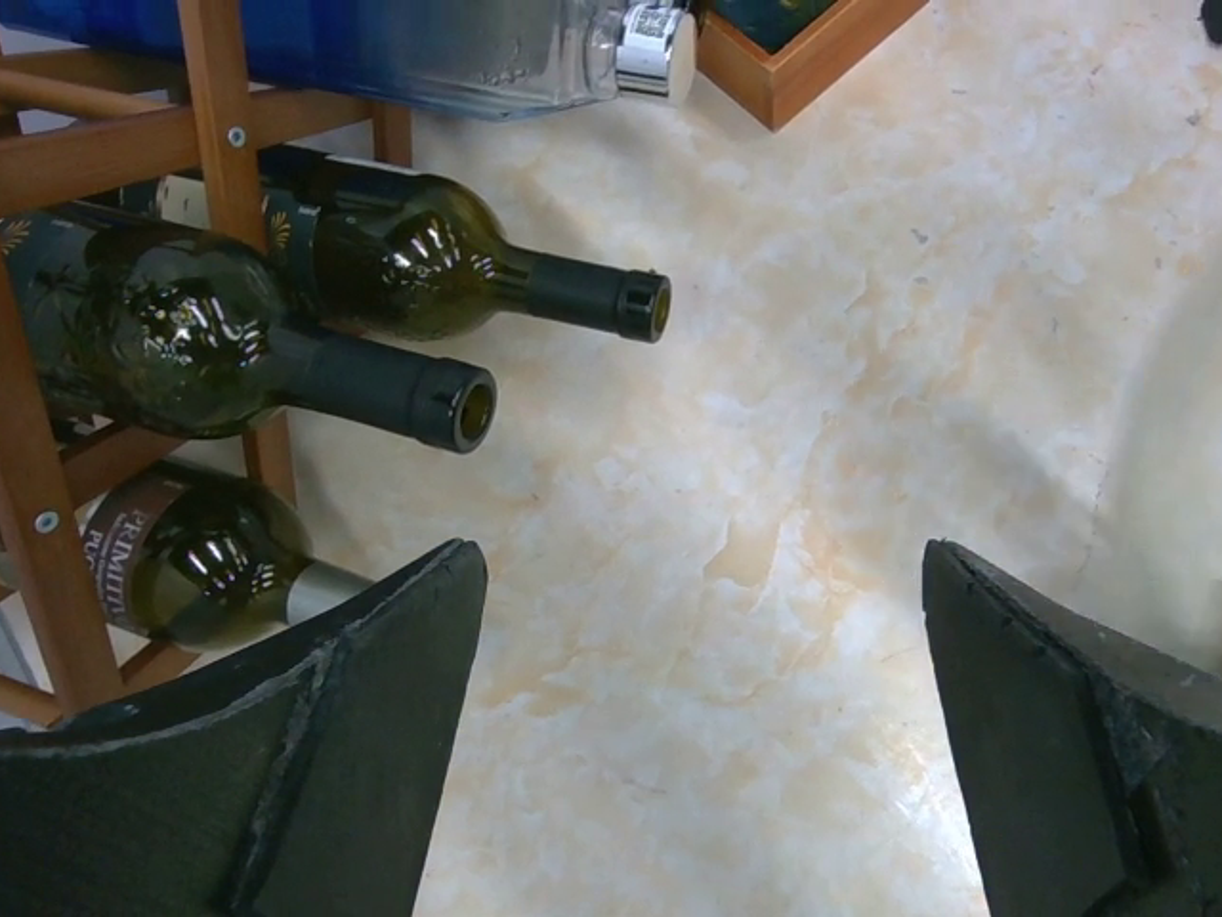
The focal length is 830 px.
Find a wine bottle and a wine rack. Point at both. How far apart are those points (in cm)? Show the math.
Wine bottle: pixel (390, 247), depth ≈ 34.7 cm
Wine rack: pixel (136, 138), depth ≈ 28.0 cm
Difference across the image ≈ 6.6 cm
Depth difference = 34.7 - 28.0 = 6.7 cm
Distance = sqrt(difference across the image^2 + depth difference^2) = sqrt(6.6^2 + 6.7^2) = 9.4 cm
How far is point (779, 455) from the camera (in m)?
0.406
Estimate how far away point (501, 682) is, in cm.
39.5
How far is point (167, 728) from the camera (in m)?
0.068
